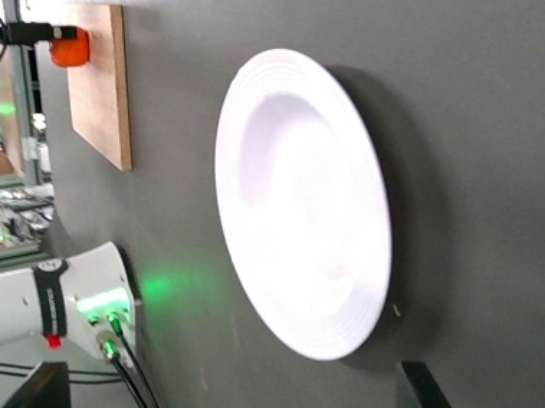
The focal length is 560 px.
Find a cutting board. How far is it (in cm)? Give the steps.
Pixel: (99, 107)
Endpoints: (92, 4), (101, 153)
Apparent size = sqrt((101 - 92)**2 + (153 - 4)**2) = 149 px
Real size ~ 23.1 cm
Depth = focal length * real size / apparent size = 560 * 23.1 / 149 = 86.8 cm
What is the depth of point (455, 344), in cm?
31.9
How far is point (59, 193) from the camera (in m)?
1.381
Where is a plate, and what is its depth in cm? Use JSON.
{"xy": [301, 188], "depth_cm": 42.0}
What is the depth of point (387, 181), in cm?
34.8
